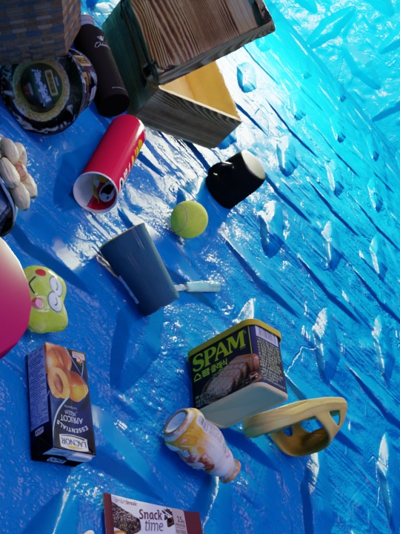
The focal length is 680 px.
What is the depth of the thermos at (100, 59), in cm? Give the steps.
Edges: (81, 15), (117, 115)
Real size across the view ≈ 19.7 cm
Size in pixels = √((117 − 81)² + (115 − 15)²) = 106 px
Depth = focal length × real size ÷ size in pixels = 680 × 19.7 ÷ 106 = 126.4 cm
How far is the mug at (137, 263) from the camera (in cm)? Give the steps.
Edges: (118, 234), (160, 308)
Real size across the view ≈ 12.4 cm
Size in pixels = √((160 − 118)² + (308 − 234)²) = 85 px
Depth = focal length × real size ÷ size in pixels = 680 × 12.4 ÷ 85 = 99.2 cm
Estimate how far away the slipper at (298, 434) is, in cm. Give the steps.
Edges: (245, 435), (347, 404)
Real size across the view ≈ 16.3 cm
Size in pixels = √((347 − 245)² + (435 − 404)²) = 107 px
Depth = focal length × real size ÷ size in pixels = 680 × 16.3 ÷ 107 = 103.6 cm
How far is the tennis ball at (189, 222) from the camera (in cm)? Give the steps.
Edges: (169, 219), (208, 219)
Real size across the view ≈ 6.7 cm
Size in pixels = 208 − 169 = 39 px
Depth = focal length × real size ÷ size in pixels = 680 × 6.7 ÷ 39 = 116.8 cm
